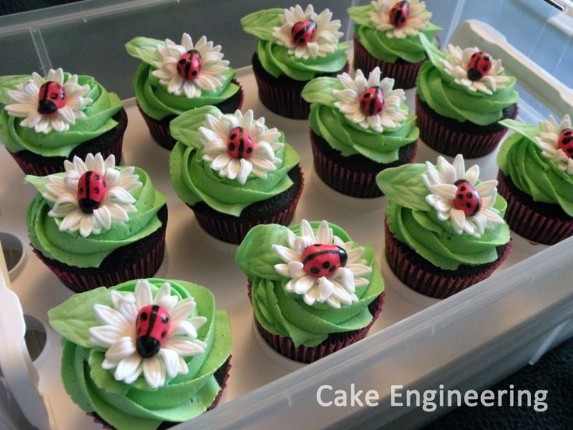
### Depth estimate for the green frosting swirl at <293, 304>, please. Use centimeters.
Looks like 41.0 centimeters.

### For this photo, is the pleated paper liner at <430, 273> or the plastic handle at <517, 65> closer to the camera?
Should be the pleated paper liner.

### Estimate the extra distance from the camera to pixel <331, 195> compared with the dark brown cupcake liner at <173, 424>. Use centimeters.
About 14.2 centimeters.

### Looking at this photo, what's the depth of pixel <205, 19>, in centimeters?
58.4 centimeters.

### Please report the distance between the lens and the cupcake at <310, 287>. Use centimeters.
It's 40.2 centimeters away.

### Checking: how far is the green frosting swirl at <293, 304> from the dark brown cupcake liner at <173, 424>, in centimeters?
7.9 centimeters or so.

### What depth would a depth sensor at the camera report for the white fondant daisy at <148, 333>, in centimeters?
36.9 centimeters.

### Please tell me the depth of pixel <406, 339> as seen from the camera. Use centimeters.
Close to 38.6 centimeters.

